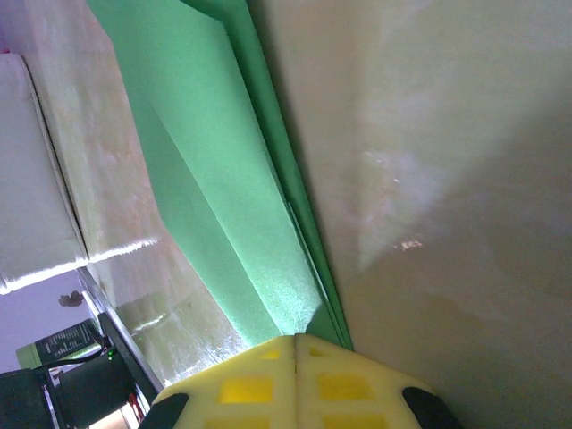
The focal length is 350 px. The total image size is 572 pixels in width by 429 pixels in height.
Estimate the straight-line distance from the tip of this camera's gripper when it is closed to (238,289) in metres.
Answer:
0.031

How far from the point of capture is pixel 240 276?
4.35 inches

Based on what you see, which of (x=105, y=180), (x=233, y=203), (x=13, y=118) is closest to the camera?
(x=233, y=203)

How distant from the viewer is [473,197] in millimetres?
49

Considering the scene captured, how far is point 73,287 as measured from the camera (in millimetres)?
638

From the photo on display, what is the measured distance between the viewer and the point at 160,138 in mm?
125

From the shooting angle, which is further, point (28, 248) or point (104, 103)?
point (28, 248)

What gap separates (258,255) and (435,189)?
5.4cm

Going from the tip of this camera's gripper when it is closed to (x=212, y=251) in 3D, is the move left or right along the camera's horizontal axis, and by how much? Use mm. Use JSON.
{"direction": "left", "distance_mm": 28}

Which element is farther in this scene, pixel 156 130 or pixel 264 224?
pixel 156 130

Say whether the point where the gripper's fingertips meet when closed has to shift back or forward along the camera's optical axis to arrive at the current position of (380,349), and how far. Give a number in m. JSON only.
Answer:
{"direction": "back", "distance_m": 0.021}

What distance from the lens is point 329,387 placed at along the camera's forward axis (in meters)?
0.070

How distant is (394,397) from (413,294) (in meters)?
0.018

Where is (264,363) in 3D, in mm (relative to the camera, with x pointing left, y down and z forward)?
(5, 32, 75)

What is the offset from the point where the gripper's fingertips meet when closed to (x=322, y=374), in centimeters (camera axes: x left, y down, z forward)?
(-0.5, -0.4, -2.2)

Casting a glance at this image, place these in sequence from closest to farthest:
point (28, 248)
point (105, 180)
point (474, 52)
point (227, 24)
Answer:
point (474, 52) → point (227, 24) → point (105, 180) → point (28, 248)

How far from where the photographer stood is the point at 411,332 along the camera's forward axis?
0.212ft

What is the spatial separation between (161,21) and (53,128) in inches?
12.73

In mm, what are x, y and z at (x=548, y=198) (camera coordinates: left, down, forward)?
(-32, -2, 42)

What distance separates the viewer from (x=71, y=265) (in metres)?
0.419

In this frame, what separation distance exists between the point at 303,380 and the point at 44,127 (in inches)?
16.82

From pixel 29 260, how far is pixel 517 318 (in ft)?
1.534

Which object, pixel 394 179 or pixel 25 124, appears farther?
pixel 25 124

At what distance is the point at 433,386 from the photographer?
0.064m

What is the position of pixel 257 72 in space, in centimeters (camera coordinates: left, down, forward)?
(0.6, -3.0, 7.3)

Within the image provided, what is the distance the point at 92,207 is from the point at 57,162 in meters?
0.139

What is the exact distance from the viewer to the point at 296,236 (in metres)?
0.078
